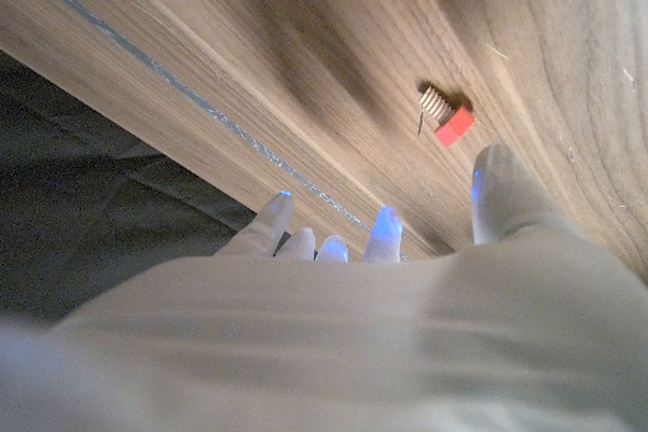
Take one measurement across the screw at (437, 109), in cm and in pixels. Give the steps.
Real size ≈ 3.4 cm
Edge pixels: (422, 94), (462, 133)
Size in the image = √((462 - 422)² + (133 - 94)²) = 56 px
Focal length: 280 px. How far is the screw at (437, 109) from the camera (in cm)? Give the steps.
Distance from the camera = focal length · real size / size in the image = 280 · 3.4 / 56 = 17.0 cm
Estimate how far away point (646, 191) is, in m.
0.18
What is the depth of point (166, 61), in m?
0.26
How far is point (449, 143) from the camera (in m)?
0.18
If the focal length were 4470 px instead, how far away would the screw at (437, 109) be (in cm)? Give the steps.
Distance from the camera = focal length · real size / size in the image = 4470 · 3.4 / 56 = 271.4 cm
